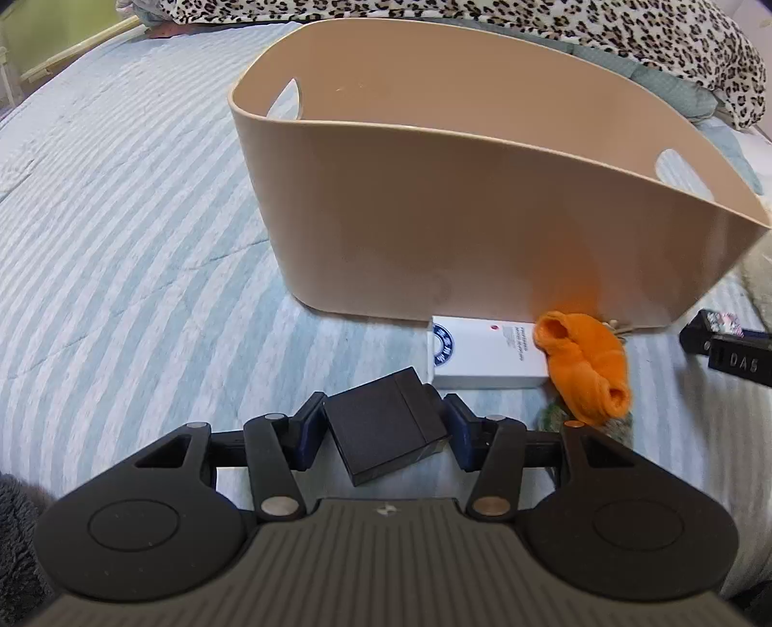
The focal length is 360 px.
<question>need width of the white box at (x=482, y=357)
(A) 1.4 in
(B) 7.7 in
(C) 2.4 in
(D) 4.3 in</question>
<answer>(A) 1.4 in</answer>
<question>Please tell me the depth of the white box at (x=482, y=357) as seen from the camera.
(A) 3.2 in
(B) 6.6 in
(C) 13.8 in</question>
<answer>(B) 6.6 in</answer>
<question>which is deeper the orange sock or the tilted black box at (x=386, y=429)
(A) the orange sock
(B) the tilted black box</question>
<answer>(A) the orange sock</answer>
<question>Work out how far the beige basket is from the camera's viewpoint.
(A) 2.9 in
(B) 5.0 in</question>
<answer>(B) 5.0 in</answer>
